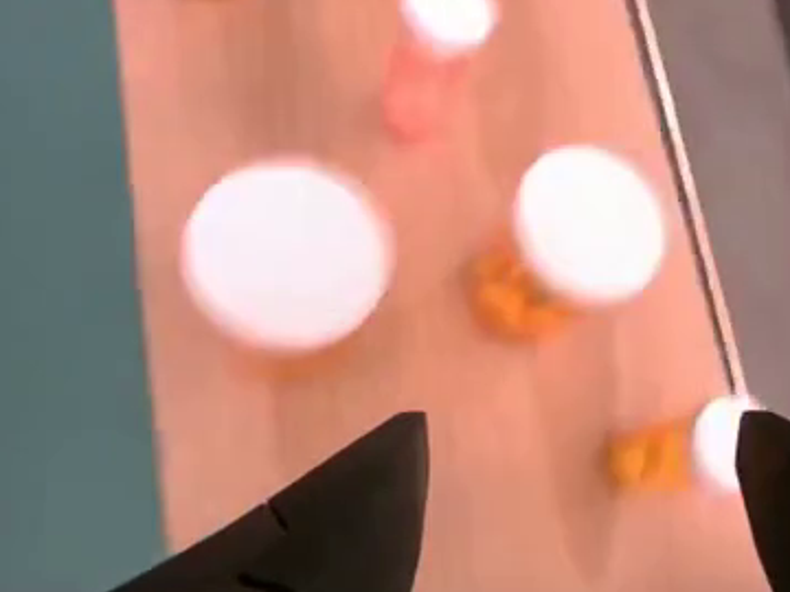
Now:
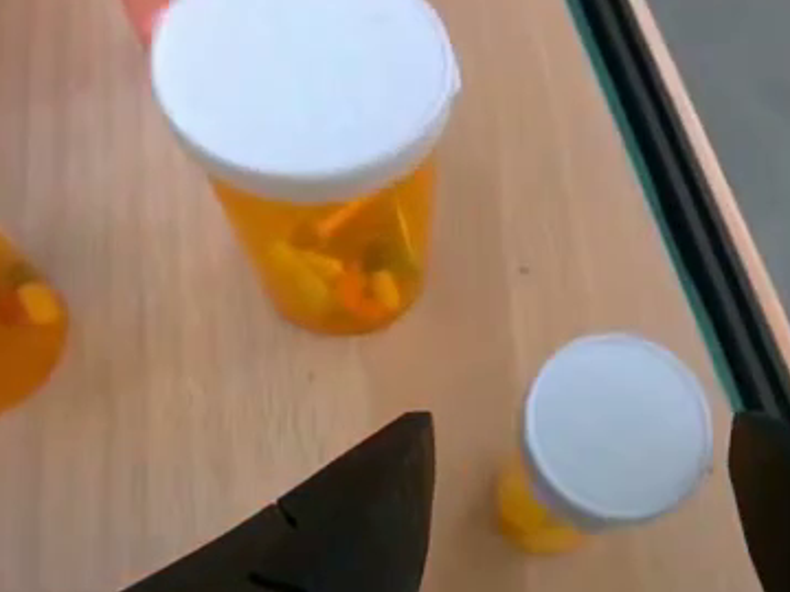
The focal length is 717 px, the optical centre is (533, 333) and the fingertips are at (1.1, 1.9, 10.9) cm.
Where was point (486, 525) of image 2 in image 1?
[602, 473]
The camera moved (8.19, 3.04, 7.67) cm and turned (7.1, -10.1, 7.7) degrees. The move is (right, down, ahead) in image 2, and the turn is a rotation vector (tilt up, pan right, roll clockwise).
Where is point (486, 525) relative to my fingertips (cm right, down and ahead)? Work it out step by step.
Same point in image 1: (602, 473)
Lens distortion: small
Corrected for the turn = (602, 473) rotated by (-7.1, 10.1, -7.7) degrees = (763, 555)
Parallax in x = 763 - 486 = 277 px
Pixels from centre = 763 - 533 = 230 px
Depth = (focal length * move right - pixels from centre * move ahead) / parallax = (717 * 8.19 - 230 * 7.67) / 277 = (5872.23 - 1764.1) / 277 = 4108.13 / 277 = 14.8 cm
Right of the camera = (x - centre x) * depth / focal length = (486 - 533) * 14.8 / 717 = -1.0 cm
Down from the camera = (y - centre y) * depth / focal length = (525 - 333) * 14.8 / 717 = 4.0 cm
Offset = (right, down, depth) - fingertips = (-1.0, 4.0, 14.8) - (1.1, 1.9, 10.9) = (-2.1, 2.1, 3.9) cm
Would the fingertips close on that exact spot? no
